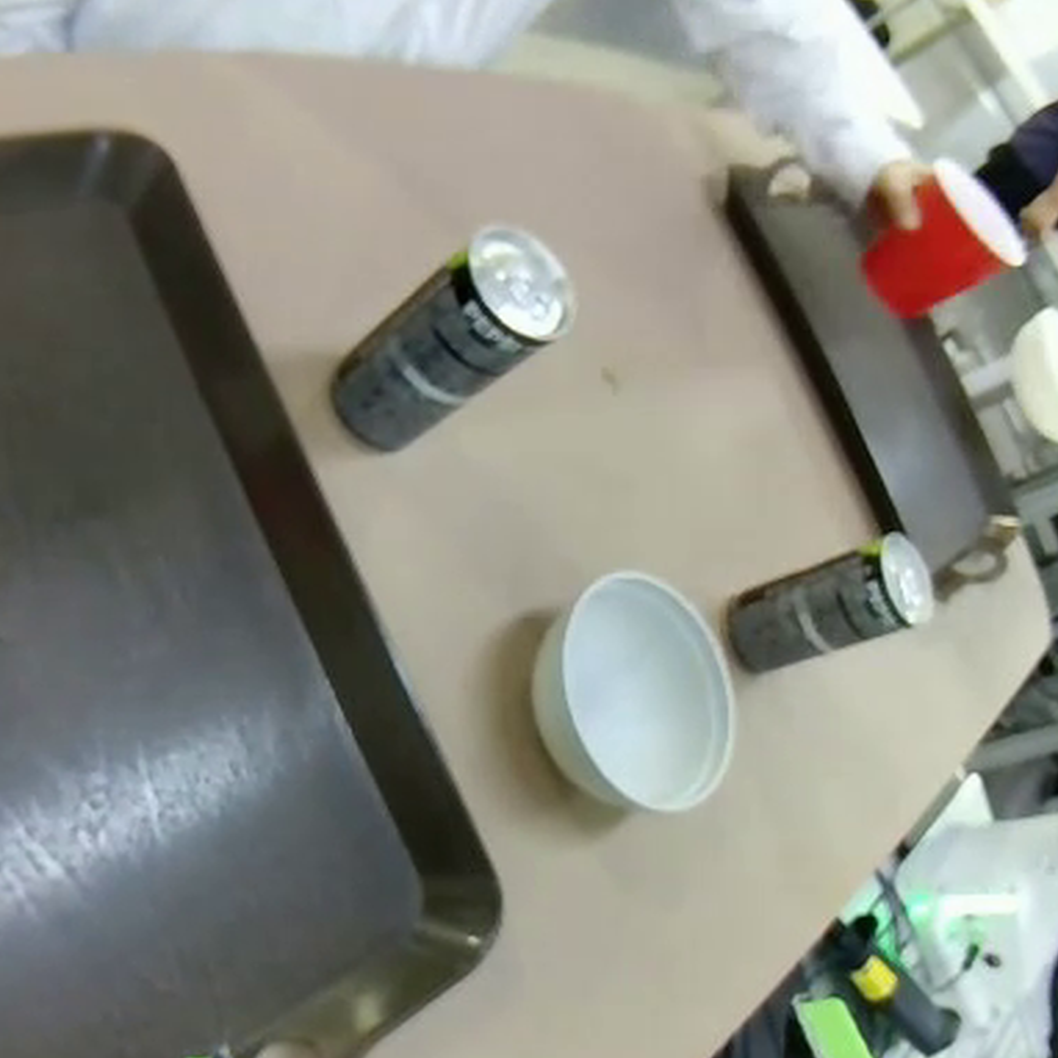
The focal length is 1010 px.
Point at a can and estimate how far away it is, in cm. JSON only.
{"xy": [497, 303], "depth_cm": 35.8}
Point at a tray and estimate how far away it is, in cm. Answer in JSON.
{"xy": [84, 804], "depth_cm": 32.8}
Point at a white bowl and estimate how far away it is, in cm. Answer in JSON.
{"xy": [630, 691], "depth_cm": 50.4}
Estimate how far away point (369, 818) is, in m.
0.398
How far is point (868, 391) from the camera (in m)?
0.794
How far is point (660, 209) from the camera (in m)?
0.673
